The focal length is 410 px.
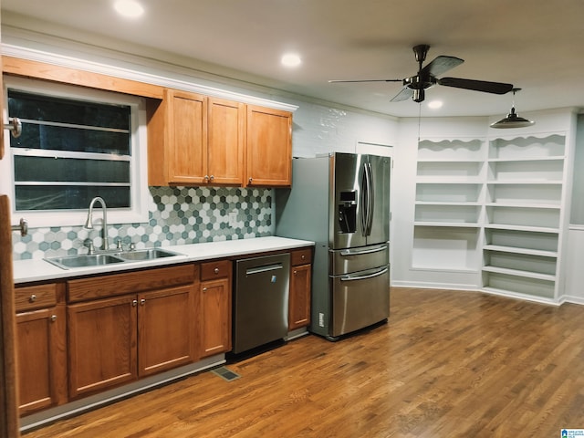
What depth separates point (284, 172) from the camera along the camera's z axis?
13.0 feet

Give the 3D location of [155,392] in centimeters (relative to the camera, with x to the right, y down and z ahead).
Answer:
(-93, 119, 280)

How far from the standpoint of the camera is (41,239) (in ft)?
9.11

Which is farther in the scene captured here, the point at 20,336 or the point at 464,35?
the point at 464,35

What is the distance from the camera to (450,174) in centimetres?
591

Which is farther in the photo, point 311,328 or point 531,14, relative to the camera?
point 311,328

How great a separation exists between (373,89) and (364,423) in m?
3.14

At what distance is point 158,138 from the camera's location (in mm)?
3156

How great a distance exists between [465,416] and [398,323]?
1784 mm

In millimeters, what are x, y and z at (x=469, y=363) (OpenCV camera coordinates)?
(1453, 1184, 3348)

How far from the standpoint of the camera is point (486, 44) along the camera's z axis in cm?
291

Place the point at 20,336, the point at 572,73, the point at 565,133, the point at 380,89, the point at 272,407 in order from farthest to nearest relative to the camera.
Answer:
the point at 565,133 > the point at 380,89 > the point at 572,73 > the point at 272,407 > the point at 20,336

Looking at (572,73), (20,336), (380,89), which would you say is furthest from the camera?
(380,89)

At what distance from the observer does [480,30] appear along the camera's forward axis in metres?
2.66

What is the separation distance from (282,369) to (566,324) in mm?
3236

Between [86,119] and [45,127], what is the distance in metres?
0.29

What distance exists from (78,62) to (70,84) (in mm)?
150

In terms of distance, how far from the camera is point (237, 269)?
10.6 ft

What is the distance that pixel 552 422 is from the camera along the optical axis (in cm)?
252

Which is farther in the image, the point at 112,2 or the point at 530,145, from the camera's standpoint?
the point at 530,145

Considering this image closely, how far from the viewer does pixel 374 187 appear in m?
4.02

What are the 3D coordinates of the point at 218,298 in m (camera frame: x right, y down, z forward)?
(-0.57, 0.62, 3.15)

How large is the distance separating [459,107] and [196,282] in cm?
392
